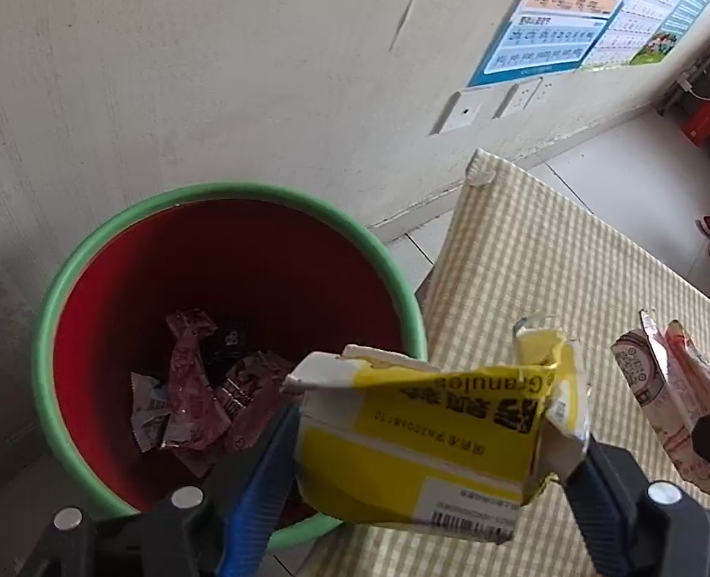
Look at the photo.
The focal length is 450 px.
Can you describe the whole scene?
A black gripper holds a crushed yellow carton between a round bin containing some wrappers and a table covered with a checked cloth. Another crumpled package lies on the table at the right. Behind them are a pale wall with sockets and posters, and a tiled floor.
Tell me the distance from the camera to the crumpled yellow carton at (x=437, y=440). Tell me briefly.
Estimated at 9.2cm.
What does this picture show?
A gripper is holding a crumpled yellow and white carton beside an open bin with a red inside and a green rim.
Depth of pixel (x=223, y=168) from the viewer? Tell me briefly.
Around 43.1cm.
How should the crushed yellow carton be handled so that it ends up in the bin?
Keep a light but steady grip on its sides, move it over the bin's opening, and then let go.
